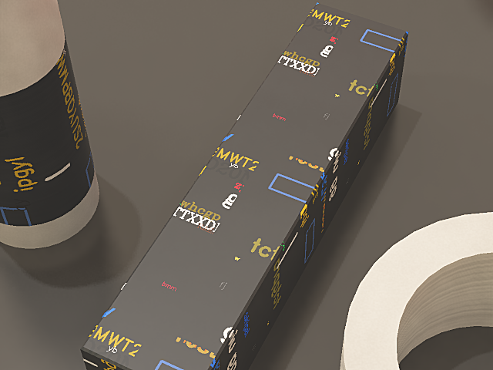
Question: I'm checking: the spot at (125, 55) further than 0.2 m from the camera?
Answer: Yes

Question: I'm checking: the spot at (356, 345) further than 0.54 m from the camera?
Answer: No

Question: I'm checking: the spot at (50, 196) further than 0.2 m from the camera?
Answer: Yes

Question: I'm checking: the spot at (200, 275) further than 0.6 m from the camera?
Answer: No

Question: I'm checking: the spot at (462, 266) further than 0.7 m from the camera?
Answer: No

Question: I'm checking: the spot at (291, 114) further than 0.2 m from the camera?
Answer: Yes

Question: Along the viewing direction, how far away is the spot at (414, 222)?
Answer: 0.388 m

